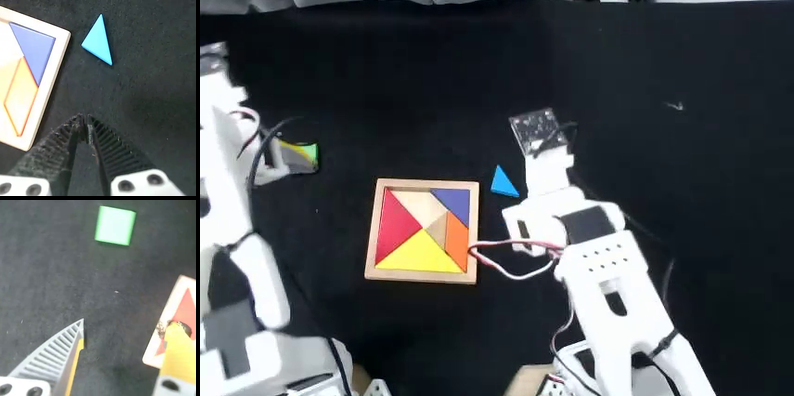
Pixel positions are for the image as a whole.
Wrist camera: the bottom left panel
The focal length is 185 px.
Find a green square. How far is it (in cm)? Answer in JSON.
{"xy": [115, 225], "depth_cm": 19.4}
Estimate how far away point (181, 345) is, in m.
0.10
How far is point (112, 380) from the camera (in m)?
0.25
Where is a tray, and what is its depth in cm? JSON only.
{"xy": [161, 339], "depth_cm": 23.3}
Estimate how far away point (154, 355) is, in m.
0.24
